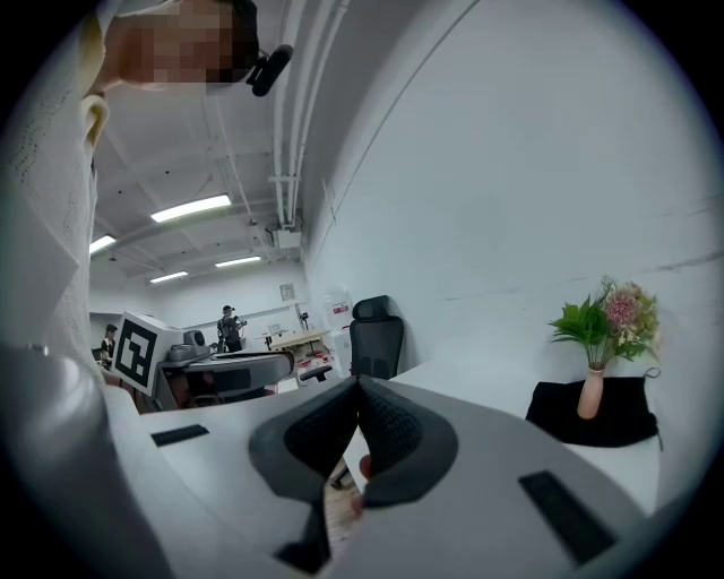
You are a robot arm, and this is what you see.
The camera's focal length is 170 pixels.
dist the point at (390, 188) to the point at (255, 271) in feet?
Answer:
15.6
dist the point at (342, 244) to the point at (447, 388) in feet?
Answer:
5.2
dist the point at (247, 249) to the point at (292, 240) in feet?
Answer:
5.2
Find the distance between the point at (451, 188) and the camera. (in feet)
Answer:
1.8
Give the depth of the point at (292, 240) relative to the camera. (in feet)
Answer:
11.6
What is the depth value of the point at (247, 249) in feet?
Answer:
13.1
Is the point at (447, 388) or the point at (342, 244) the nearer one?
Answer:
point at (447, 388)
